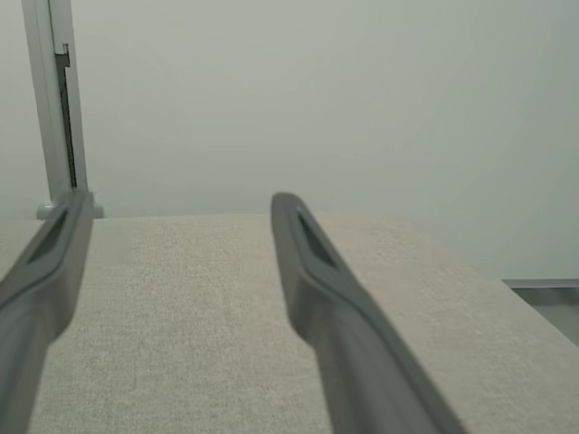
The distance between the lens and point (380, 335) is 7.8 centimeters.
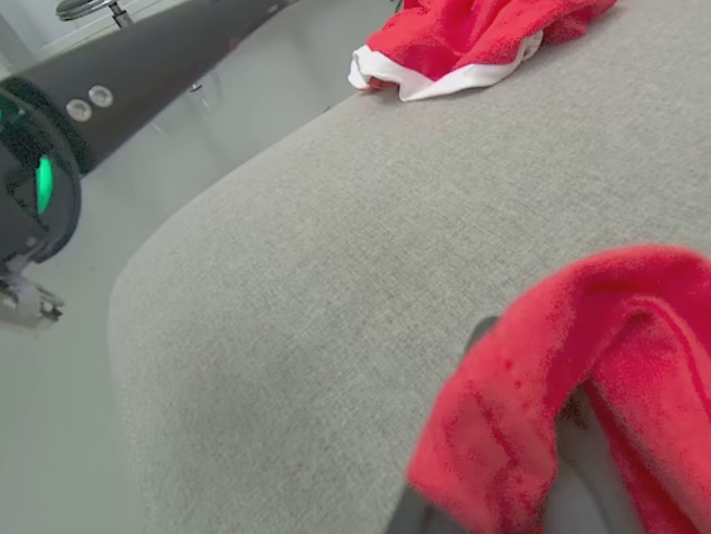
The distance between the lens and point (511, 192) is 25.8 centimeters.
